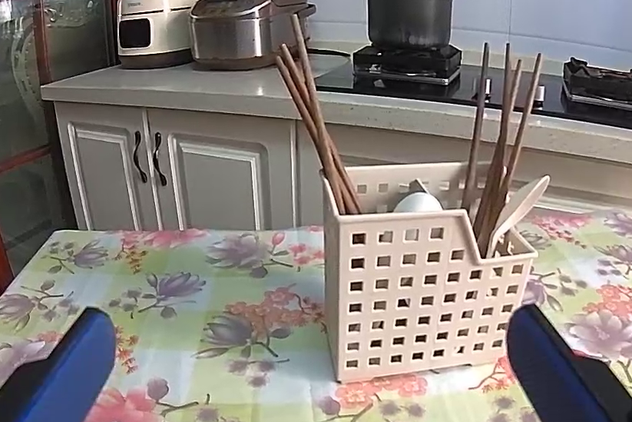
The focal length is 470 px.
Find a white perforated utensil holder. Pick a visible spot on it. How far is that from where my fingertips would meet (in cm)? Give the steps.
Where the fingertips would meet: pixel (310, 302), depth ~ 13.1 cm
White perforated utensil holder: pixel (413, 298), depth ~ 31.2 cm
Forward = object depth - fingertip depth = 31.2 - 13.1 = 18.1 cm
Right of the fingertips ~ 7.0 cm
Down from the fingertips ~ 4.7 cm
Straight-line distance = sqrt(forward**2 + right**2 + down**2) = sqrt(18.1**2 + 7.0**2 + 4.7**2) = 20.0 cm
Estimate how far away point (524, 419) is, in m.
0.293
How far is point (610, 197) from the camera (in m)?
0.678
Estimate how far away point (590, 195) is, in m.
0.694
